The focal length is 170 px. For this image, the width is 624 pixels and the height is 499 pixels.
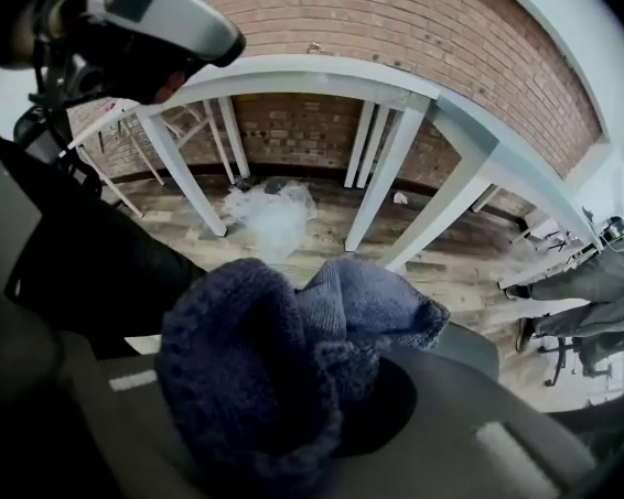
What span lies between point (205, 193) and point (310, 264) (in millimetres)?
954

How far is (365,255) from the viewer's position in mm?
885

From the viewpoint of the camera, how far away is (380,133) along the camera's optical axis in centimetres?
74.8

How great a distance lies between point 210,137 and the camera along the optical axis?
2.952ft

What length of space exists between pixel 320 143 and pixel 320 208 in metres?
0.409

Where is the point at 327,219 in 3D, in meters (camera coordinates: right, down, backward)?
(0.096, -0.179, -0.985)

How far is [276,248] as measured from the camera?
0.883 m

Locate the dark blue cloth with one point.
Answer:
(247, 375)

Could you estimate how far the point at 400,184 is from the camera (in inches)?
43.41

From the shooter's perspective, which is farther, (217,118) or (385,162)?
(217,118)

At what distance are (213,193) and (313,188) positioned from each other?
2.400 ft

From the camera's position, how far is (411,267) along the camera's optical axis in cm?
85.8

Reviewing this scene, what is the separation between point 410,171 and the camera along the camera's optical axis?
0.992 meters

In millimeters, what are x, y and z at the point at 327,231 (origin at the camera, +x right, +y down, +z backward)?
(92, -101, -944)

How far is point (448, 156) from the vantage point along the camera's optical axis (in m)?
0.827

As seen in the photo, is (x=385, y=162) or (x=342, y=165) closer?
(x=385, y=162)

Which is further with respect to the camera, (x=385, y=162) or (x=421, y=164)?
(x=421, y=164)

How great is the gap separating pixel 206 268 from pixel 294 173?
0.854 metres
